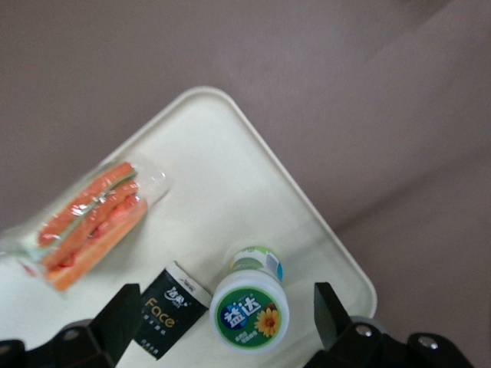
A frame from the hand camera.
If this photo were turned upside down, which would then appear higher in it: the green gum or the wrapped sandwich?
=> the green gum
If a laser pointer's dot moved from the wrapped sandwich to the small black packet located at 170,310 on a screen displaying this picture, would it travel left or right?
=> right
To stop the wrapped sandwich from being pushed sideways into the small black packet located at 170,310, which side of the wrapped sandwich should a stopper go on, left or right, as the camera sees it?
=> right
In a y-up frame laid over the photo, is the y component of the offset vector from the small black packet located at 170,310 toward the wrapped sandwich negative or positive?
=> positive
